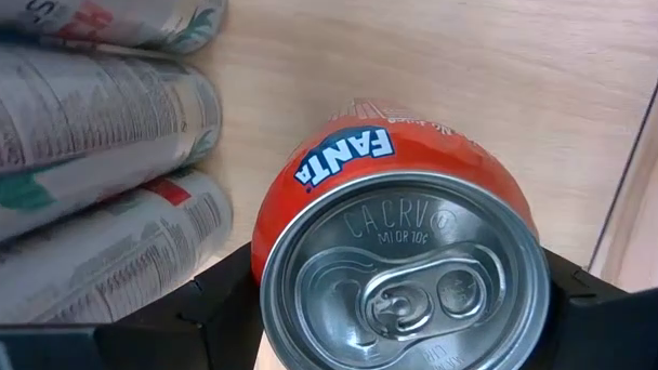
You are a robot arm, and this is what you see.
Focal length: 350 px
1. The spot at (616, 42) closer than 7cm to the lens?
No
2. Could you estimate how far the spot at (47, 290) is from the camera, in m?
0.099m
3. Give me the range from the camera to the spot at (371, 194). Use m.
0.065m
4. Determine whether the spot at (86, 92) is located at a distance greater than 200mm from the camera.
No
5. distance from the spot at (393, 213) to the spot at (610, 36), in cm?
16.6cm
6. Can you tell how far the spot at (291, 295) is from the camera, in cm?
6.8cm
